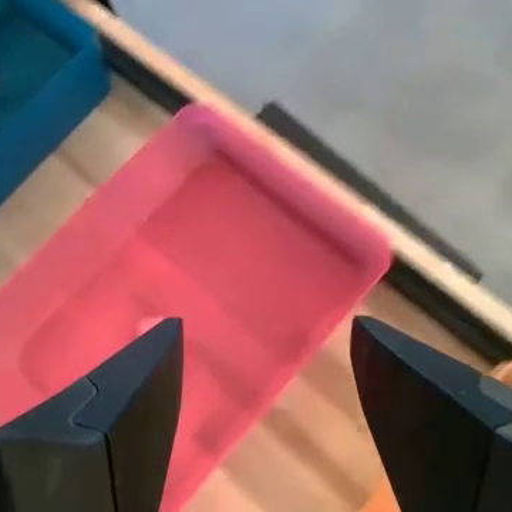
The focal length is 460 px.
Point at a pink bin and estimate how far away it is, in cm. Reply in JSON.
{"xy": [206, 241], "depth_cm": 37.9}
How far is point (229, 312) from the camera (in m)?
0.360
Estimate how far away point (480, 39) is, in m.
1.410
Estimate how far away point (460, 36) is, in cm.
142.1
